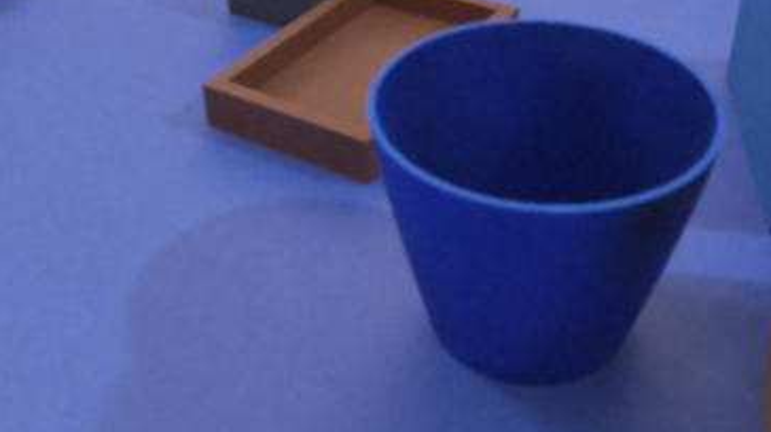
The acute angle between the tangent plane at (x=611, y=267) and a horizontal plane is 79 deg.
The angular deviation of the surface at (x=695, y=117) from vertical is 9 deg.
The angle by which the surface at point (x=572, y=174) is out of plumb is 13 deg.
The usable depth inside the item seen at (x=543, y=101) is 0.047 m.
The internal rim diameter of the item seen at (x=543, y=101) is 0.057 m.
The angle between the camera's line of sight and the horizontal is 39 deg.
